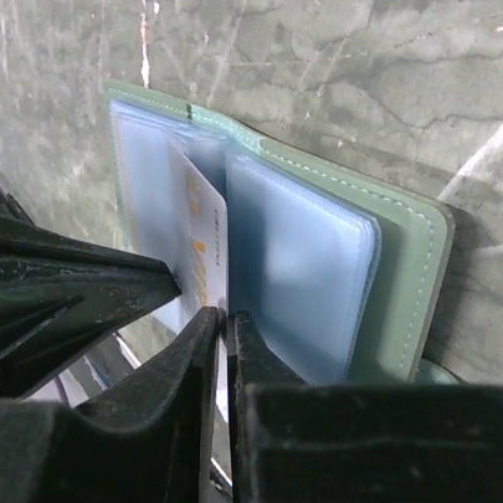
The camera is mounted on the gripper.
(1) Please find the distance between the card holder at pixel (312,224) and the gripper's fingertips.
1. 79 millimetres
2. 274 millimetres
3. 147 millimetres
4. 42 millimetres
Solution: 4
